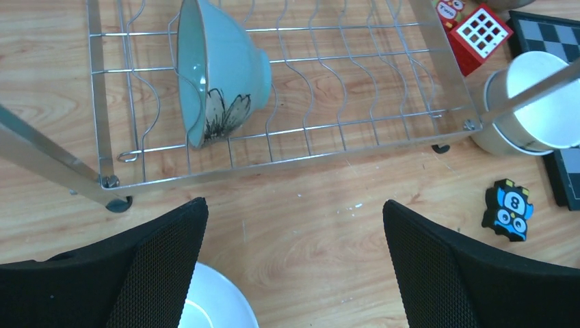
In the real scene, the point at (14, 211) and the point at (462, 108) are separated by 468mm, point to point.
In the real scene, the point at (340, 215) and the point at (147, 103) are separated by 246mm, point to point.
In the real scene, the point at (462, 291) and the point at (19, 66) are separated by 421mm, point to point.
In camera coordinates, the point at (462, 291) has a depth of 77mm.
The image puts the point at (19, 66) at a depth of 302mm.
The camera is separated from the point at (340, 215) by 332mm.
